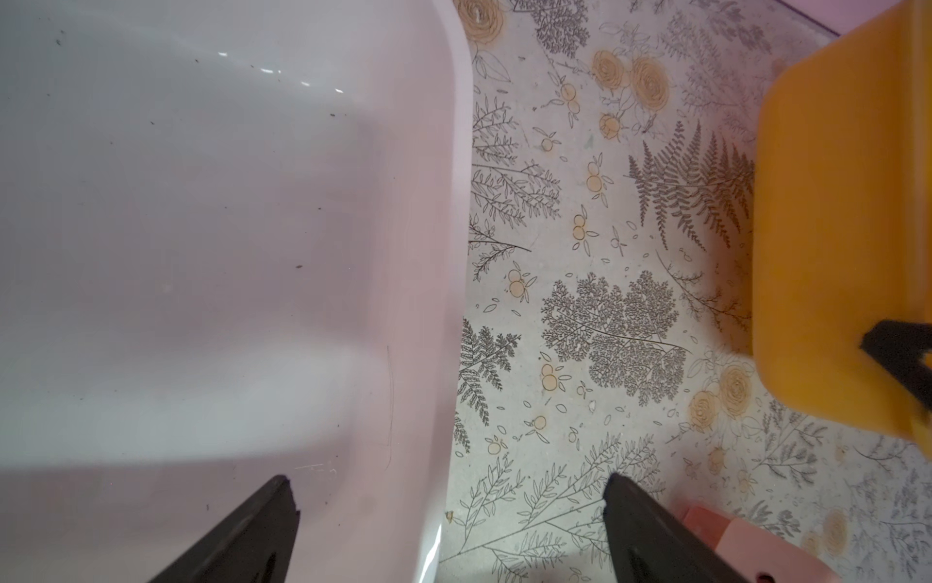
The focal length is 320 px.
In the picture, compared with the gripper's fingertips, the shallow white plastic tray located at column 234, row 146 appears higher.
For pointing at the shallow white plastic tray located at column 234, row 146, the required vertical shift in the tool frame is up.
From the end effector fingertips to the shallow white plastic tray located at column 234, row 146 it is 169mm.
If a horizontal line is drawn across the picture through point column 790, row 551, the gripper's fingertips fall above it.
